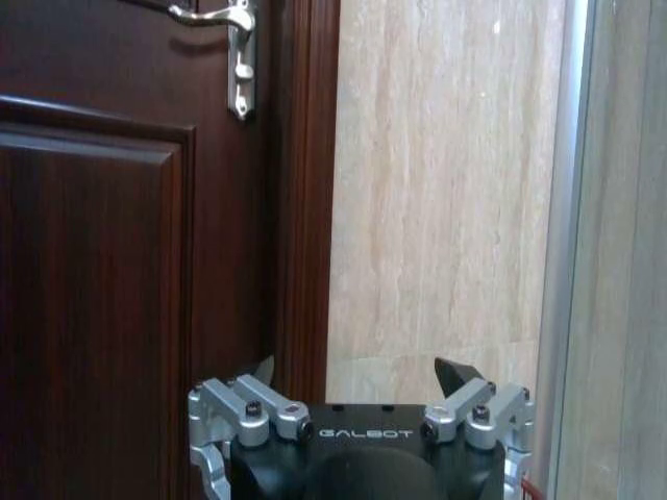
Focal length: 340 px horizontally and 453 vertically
What's the straight distance from point column 298, row 463 over to the dark door at column 125, row 261 in centimeters? Digits only.
Answer:
49.4
The dark door at column 125, row 261 — depth in centimeters? Digits only.
Answer:
50.8
Check whether the distance from the camera to point column 201, row 429 exceeds 10 cm. Return a boolean.
Answer:
true
What's the depth of point column 187, row 209 in this frame in centimeters? Digits only.
Answer:
53.1
Please estimate how far point column 187, row 209 lies from point column 201, row 429. [centimeters] Digits only.
Answer:
42.8
Depth estimate for point column 107, row 368, please. [centimeters] Digits only.
Answer:
51.1
